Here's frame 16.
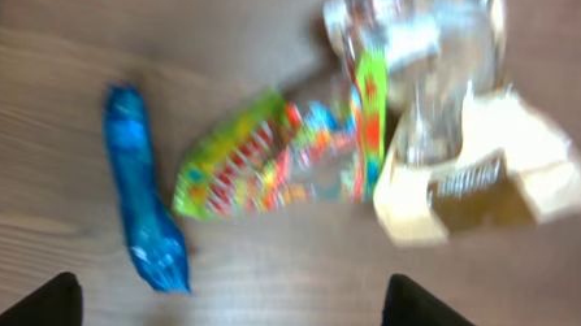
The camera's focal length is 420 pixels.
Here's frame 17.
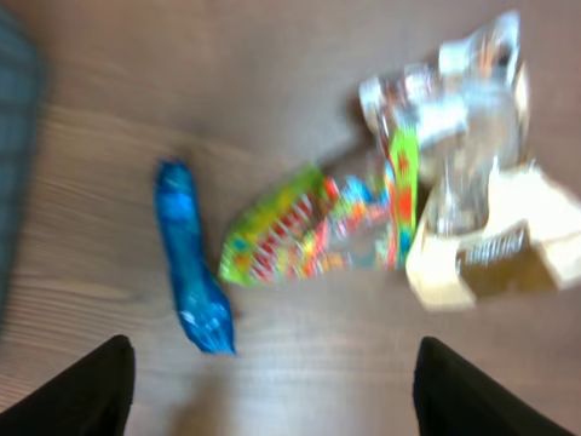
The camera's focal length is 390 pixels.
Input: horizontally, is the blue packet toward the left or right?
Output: left
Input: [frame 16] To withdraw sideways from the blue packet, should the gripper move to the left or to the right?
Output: right
